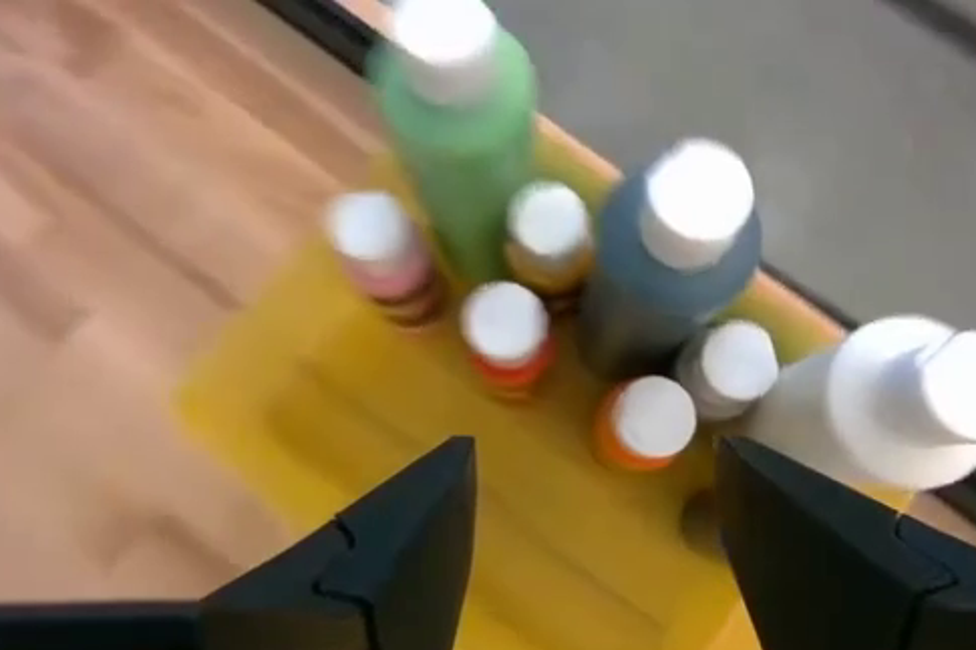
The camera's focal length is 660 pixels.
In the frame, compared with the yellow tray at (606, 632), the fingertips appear higher.
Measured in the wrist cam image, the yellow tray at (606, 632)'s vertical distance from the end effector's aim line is 6.6 inches down.
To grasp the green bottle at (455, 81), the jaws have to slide left.
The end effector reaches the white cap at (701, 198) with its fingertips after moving 1.1 inches to the right, 1.4 inches up and 2.9 inches forward.
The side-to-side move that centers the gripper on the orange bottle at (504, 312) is 1.0 inches to the left.
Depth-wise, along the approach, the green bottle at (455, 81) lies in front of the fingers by 4.1 inches.
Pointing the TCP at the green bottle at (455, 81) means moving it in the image up.
